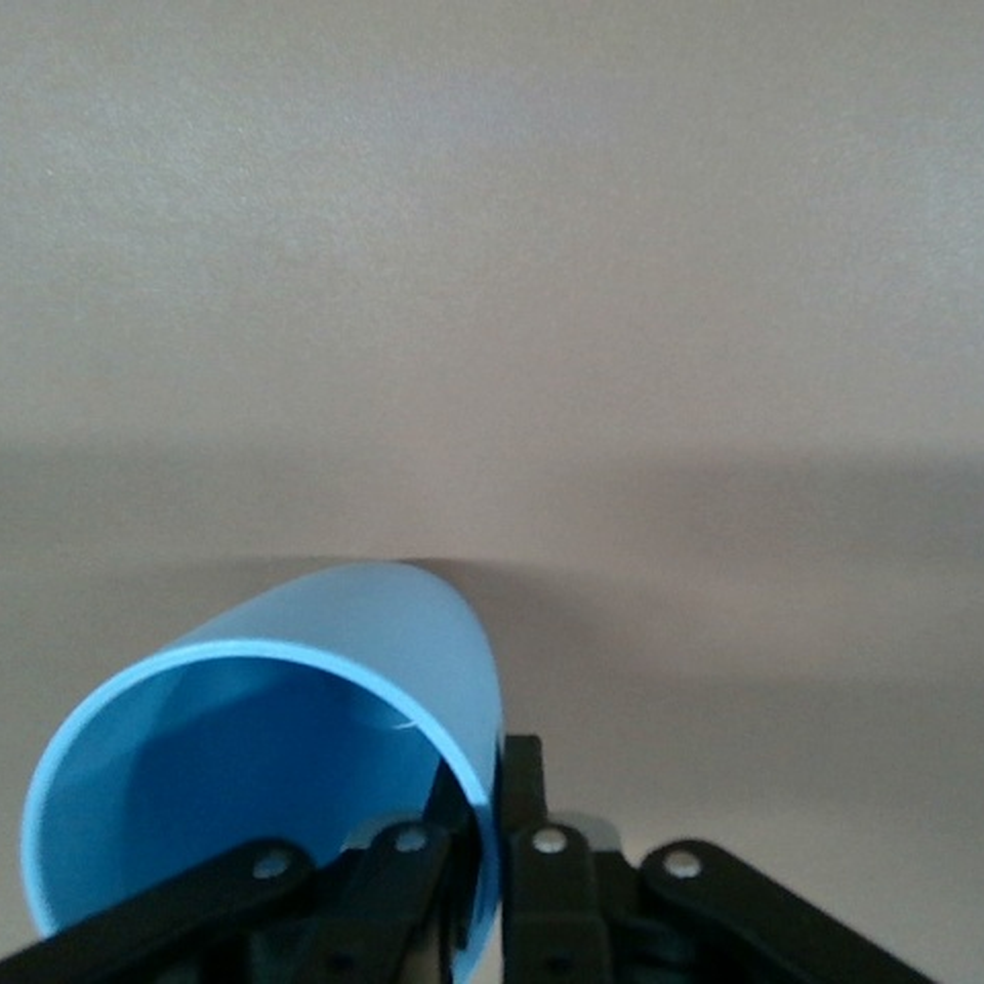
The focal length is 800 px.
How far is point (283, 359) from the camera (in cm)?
21.4
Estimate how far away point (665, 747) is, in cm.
23.5
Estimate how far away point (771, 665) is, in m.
0.228
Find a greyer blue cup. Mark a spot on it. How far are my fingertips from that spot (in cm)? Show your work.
Where the fingertips would meet: at (500, 784), depth: about 16.4 cm
Greyer blue cup: at (298, 718), depth: about 20.3 cm
Forward = object depth - fingertip depth = 20.3 - 16.4 = 3.9 cm
Right of the fingertips: about -5.5 cm
Down from the fingertips: about -0.2 cm
Distance = sqrt(forward^2 + right^2 + down^2) = sqrt(3.9^2 + (-5.5)^2 + (-0.2)^2) = 6.7 cm
